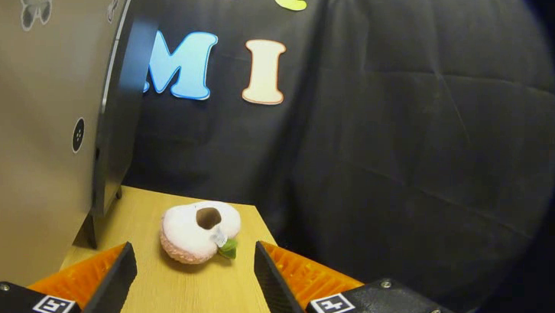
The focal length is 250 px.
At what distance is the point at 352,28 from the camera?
837 mm

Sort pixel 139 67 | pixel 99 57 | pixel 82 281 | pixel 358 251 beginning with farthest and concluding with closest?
1. pixel 358 251
2. pixel 139 67
3. pixel 99 57
4. pixel 82 281

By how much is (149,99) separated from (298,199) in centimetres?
66.9

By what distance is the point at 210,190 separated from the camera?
2.810 feet

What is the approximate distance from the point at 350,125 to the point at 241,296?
2.160 ft

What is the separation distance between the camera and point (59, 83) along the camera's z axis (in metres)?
0.123

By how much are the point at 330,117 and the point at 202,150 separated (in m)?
0.479

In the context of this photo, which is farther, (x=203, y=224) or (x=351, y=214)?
(x=351, y=214)

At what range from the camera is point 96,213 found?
0.314 m

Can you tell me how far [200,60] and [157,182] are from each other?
20.22 inches

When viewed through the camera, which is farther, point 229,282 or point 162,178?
point 162,178

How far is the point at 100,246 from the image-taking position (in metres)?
0.360

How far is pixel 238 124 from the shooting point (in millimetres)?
854

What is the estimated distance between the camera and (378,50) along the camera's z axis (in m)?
0.746

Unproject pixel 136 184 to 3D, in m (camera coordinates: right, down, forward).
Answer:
(-0.478, 0.121, 0.737)

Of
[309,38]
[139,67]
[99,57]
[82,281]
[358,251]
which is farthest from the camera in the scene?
[309,38]

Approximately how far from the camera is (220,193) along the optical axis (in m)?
0.875

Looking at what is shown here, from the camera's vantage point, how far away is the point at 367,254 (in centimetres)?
64.8

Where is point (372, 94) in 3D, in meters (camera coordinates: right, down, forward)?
(0.333, -0.217, 0.756)

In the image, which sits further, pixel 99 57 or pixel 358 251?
pixel 358 251

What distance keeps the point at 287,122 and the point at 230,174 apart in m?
0.306

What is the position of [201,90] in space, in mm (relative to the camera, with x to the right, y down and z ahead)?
(-252, -256, 775)

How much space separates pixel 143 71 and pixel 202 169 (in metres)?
0.468
